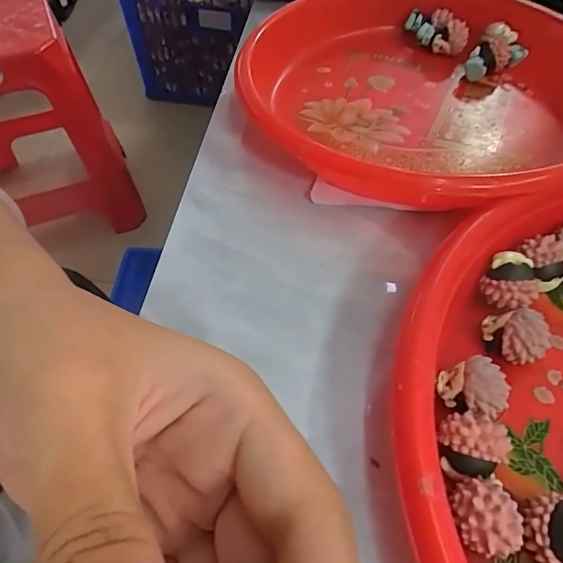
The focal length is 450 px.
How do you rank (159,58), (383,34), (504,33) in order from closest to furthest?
(504,33) → (383,34) → (159,58)

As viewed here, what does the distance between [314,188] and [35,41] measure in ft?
3.351

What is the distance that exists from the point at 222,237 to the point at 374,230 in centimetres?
6.9

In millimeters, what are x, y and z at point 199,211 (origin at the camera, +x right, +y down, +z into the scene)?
(-38, -33, 212)

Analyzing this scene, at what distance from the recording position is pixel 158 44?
155.3 centimetres

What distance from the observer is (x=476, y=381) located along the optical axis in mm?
141

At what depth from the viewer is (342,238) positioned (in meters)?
0.203

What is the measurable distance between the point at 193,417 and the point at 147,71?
5.967 feet

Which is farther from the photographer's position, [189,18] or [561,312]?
[189,18]

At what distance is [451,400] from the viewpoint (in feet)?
0.488

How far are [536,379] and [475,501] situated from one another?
59 mm

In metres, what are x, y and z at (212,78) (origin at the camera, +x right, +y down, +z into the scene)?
(-0.249, -0.735, 1.642)

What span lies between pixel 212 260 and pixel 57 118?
3.402 feet

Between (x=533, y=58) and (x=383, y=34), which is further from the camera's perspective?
(x=383, y=34)

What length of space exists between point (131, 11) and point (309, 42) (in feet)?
4.689

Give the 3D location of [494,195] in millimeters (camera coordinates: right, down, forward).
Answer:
(83, -33, 177)

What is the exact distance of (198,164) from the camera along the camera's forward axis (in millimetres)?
233

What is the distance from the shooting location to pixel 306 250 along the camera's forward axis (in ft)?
0.652

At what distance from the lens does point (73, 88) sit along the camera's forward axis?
1020mm

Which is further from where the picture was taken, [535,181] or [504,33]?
[504,33]

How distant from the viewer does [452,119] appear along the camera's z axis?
0.247 m

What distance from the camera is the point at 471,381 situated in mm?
142

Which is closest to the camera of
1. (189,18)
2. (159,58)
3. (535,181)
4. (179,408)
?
(179,408)
